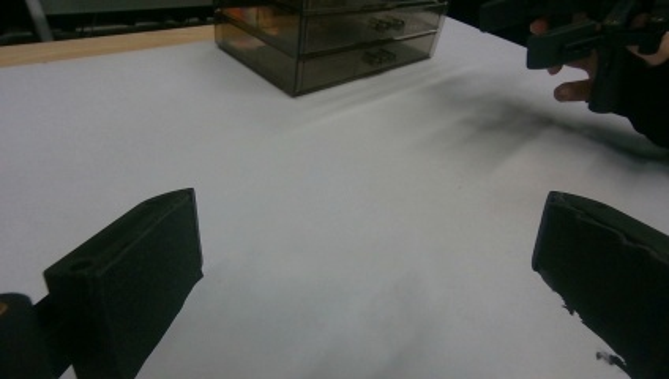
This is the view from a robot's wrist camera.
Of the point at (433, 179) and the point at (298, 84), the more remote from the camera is the point at (298, 84).
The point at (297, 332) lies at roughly 15.2 centimeters from the camera.
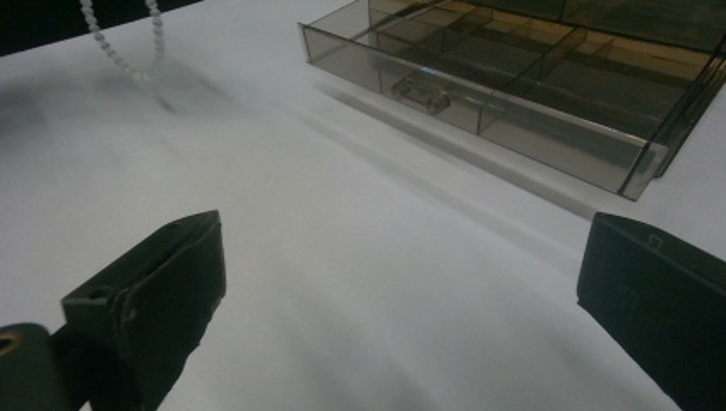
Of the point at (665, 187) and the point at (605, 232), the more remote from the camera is the point at (665, 187).
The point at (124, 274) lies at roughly 6.0 centimeters from the camera.
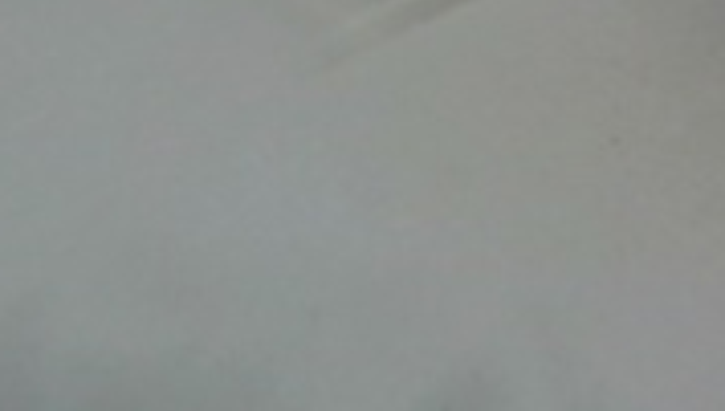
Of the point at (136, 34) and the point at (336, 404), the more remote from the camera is the point at (136, 34).
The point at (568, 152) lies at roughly 23.6 centimeters from the camera.
